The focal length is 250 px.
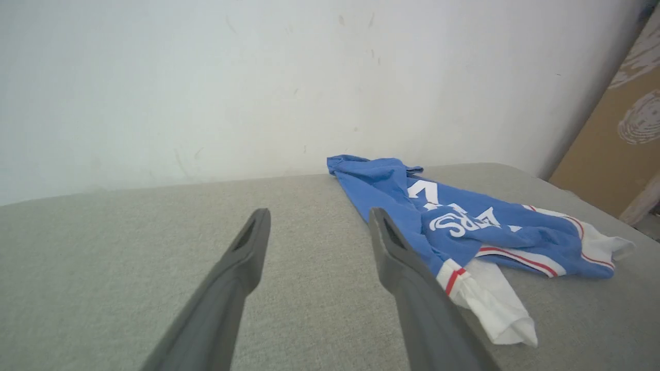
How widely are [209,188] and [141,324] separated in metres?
0.204

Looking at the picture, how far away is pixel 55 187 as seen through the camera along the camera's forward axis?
0.461 m

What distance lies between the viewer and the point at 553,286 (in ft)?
0.922

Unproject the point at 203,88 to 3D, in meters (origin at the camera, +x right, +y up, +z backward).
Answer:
(-0.231, 0.166, -0.462)

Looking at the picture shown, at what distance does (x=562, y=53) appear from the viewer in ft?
2.332

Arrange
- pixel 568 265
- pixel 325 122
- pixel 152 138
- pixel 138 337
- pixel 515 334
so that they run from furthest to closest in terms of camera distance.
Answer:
pixel 325 122 → pixel 152 138 → pixel 568 265 → pixel 515 334 → pixel 138 337

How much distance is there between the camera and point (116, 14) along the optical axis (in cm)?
36.8

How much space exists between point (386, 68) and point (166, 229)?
51.4 cm

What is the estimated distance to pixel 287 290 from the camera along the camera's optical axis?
0.228 meters

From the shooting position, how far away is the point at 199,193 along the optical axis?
35.3 centimetres

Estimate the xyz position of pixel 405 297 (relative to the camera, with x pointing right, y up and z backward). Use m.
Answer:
(0.020, -0.032, -0.068)

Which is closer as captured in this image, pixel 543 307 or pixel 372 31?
pixel 543 307

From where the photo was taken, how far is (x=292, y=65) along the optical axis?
0.494 metres

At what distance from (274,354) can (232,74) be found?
0.450m

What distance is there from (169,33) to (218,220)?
330mm

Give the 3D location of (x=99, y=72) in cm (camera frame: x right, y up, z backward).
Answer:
(-37.5, 17.4, -39.7)

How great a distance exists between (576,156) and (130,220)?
1258 mm

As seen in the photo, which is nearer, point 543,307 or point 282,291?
point 282,291

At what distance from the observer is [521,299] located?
0.260 meters

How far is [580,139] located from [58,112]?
4.618 ft

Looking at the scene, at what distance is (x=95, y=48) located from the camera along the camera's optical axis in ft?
1.242

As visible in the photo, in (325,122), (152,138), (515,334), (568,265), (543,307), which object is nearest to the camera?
(515,334)

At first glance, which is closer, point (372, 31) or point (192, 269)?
point (192, 269)
